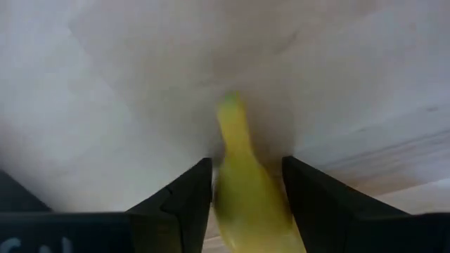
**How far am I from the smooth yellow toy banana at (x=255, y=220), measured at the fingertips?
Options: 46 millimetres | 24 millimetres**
24 millimetres

